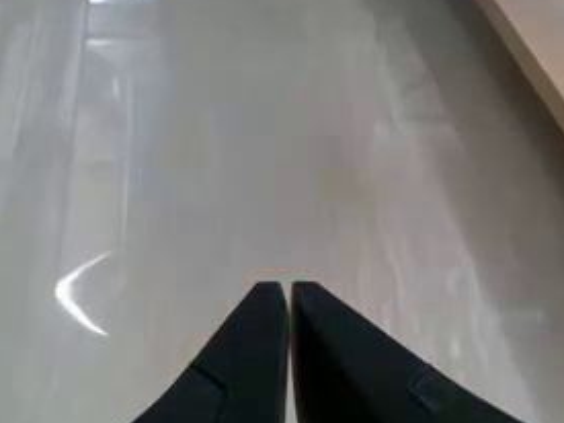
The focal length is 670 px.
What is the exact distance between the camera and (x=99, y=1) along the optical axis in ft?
1.447

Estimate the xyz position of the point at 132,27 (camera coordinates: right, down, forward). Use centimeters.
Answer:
(-9.7, -11.8, 42.3)

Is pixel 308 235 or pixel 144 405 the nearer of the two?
pixel 144 405

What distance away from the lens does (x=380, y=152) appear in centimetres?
36.6

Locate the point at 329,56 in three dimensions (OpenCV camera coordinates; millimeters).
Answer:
(29, -99, 429)

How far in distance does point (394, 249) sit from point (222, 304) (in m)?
0.089

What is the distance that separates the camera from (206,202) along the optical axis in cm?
32.2

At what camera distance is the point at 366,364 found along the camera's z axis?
7.6cm

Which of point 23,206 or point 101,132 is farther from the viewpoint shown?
point 101,132

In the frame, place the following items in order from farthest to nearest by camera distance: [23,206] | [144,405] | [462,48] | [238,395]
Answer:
[462,48] → [23,206] → [144,405] → [238,395]

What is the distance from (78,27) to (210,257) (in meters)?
0.205

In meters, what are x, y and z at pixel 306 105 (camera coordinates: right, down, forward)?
(0.013, -0.061, 0.388)

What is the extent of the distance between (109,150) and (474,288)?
0.190m

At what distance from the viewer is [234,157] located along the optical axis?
1.144ft

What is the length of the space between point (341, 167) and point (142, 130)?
10.7 cm

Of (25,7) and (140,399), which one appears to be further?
(25,7)

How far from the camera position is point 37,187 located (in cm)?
31.3

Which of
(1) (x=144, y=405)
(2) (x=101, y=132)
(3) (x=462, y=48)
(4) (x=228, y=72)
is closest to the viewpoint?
(1) (x=144, y=405)

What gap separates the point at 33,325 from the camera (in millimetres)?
260

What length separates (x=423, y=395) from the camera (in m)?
0.069

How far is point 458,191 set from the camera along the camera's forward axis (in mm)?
353

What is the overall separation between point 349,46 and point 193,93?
118 mm

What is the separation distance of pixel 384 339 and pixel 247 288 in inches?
8.18
